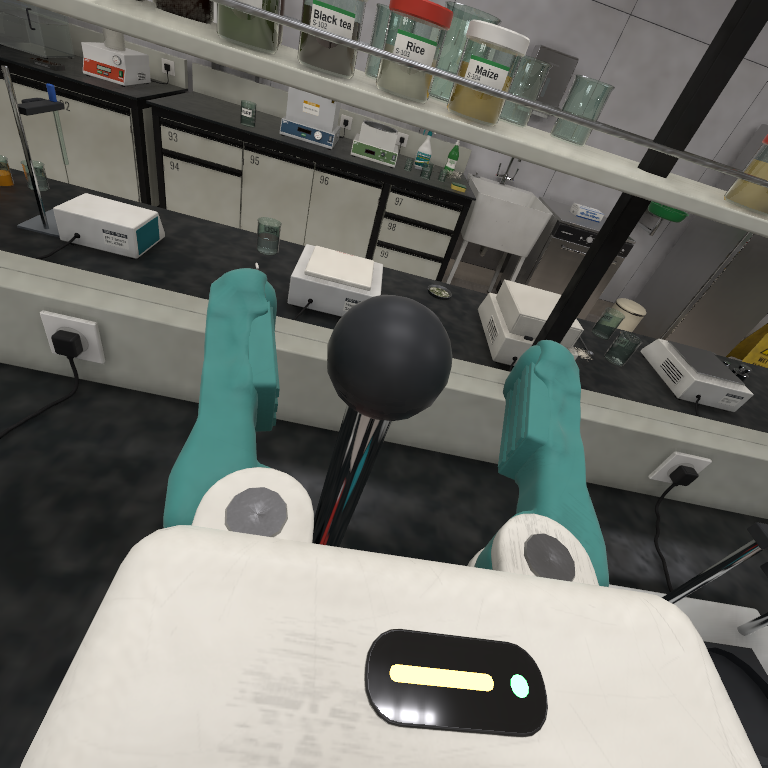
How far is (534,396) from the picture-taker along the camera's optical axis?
4.10 inches

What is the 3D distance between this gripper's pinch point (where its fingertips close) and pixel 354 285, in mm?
1002

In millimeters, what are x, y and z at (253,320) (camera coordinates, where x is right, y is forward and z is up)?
(-31, 98, 15)

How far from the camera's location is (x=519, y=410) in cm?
10.5

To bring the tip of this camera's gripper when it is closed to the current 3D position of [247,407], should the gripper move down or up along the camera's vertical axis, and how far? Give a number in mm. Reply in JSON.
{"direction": "down", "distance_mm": 19}

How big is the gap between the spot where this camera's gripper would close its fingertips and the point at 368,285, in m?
1.004

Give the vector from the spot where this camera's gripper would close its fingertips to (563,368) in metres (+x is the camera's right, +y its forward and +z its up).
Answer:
(0.044, -0.010, -0.010)

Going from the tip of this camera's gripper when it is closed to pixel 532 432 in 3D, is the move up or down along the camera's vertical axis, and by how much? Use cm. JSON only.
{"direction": "down", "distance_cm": 2.6}

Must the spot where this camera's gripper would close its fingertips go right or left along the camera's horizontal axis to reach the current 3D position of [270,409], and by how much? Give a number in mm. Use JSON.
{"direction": "left", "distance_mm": 30}

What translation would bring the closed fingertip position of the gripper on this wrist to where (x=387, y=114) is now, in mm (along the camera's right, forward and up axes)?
(-1, 279, 250)

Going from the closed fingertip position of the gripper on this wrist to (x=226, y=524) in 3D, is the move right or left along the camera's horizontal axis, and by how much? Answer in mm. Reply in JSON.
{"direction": "left", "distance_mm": 28}

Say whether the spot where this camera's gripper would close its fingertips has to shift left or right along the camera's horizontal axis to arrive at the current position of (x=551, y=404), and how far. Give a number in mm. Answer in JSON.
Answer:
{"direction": "right", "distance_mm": 38}

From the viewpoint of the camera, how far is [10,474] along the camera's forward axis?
589 millimetres

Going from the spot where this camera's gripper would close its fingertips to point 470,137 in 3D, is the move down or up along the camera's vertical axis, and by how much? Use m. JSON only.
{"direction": "up", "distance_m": 0.233}

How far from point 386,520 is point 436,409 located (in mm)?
219

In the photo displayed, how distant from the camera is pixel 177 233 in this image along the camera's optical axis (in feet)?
4.161

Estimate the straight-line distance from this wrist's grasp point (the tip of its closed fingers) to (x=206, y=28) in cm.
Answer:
55.0

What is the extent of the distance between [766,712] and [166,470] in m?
0.875

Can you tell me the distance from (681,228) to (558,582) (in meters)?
4.461

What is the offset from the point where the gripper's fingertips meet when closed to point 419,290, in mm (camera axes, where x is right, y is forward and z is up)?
(117, 1285, 306)
